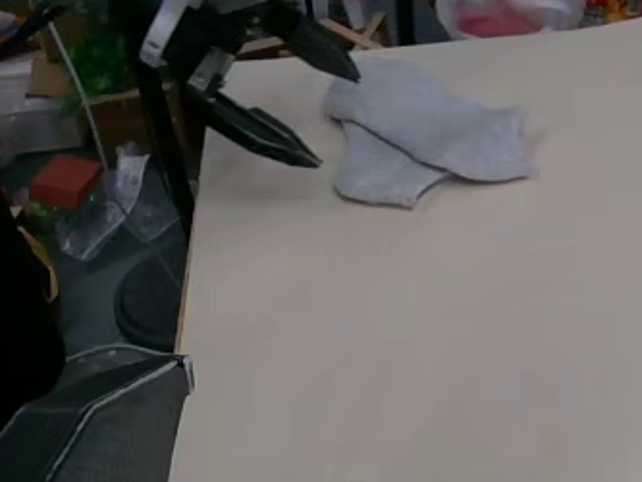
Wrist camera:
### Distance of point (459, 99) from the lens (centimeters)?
51.4 centimeters

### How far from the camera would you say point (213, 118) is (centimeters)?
42.0 centimeters

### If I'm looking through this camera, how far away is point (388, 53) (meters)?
0.611 meters

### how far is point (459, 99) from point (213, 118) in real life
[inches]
7.1 inches

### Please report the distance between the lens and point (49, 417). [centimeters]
7.6 centimeters

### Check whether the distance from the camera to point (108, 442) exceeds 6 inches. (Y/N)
N

